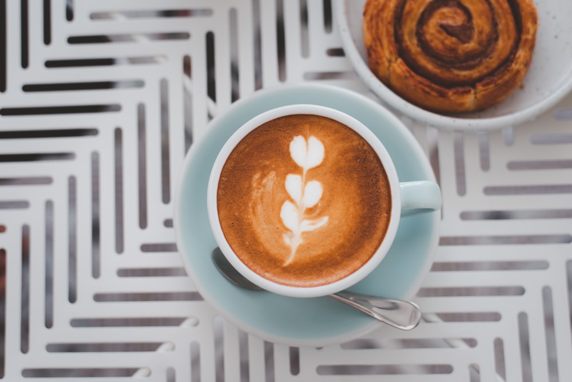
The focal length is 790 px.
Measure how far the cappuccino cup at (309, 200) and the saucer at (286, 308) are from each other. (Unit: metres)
I'd say 0.073 metres.

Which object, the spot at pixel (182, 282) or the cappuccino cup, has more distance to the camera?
It's the spot at pixel (182, 282).

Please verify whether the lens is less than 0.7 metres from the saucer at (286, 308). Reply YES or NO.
YES

